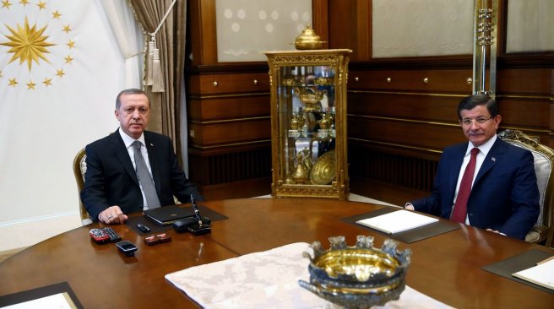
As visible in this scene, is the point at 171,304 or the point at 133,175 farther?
the point at 133,175

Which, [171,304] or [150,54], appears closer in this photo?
[171,304]

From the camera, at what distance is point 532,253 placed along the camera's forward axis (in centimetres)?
160

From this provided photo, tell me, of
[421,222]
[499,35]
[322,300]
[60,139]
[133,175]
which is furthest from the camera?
[60,139]

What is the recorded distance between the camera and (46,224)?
438 centimetres

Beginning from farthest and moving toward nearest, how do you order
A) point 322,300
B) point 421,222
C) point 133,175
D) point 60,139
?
point 60,139, point 133,175, point 421,222, point 322,300

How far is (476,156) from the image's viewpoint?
7.73ft

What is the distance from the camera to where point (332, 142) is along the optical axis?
462 centimetres

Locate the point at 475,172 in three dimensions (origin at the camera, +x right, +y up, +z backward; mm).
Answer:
(842, -77, -2338)

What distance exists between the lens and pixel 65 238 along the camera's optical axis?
1.95 meters

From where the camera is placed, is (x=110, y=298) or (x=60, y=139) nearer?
(x=110, y=298)

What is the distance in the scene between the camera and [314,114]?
463 centimetres

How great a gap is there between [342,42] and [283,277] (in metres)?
4.06

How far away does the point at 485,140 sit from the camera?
2.33m

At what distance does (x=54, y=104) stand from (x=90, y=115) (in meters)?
0.31

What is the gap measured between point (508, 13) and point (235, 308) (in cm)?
324

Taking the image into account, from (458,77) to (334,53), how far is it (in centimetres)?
97

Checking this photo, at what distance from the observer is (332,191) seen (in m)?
4.61

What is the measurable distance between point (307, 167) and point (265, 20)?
1.47 meters

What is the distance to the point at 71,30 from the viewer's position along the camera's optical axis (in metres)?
4.43

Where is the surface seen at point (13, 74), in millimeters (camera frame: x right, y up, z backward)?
(-2026, 614, -4234)

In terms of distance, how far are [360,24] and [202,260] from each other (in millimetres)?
3746

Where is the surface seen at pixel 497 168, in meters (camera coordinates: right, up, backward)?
(0.91, -0.06, -2.26)
